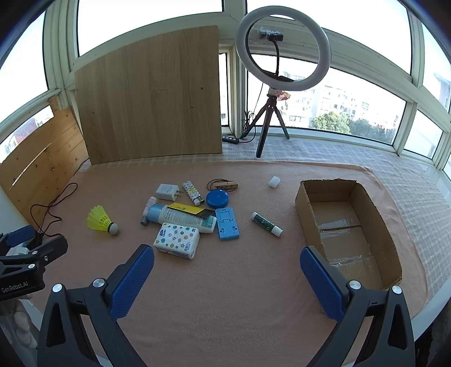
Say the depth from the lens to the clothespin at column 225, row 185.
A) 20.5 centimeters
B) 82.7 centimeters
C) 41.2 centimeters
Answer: C)
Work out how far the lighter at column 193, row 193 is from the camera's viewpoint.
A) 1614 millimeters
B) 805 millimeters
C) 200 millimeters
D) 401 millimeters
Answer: D)
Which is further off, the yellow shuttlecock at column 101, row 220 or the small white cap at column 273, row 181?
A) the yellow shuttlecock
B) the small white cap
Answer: B)
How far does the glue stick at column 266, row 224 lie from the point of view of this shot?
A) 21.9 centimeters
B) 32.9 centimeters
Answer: B)
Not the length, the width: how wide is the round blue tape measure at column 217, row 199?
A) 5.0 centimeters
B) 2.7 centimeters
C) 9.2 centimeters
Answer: A)
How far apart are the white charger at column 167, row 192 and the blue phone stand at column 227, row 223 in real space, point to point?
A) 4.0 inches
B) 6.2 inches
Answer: B)
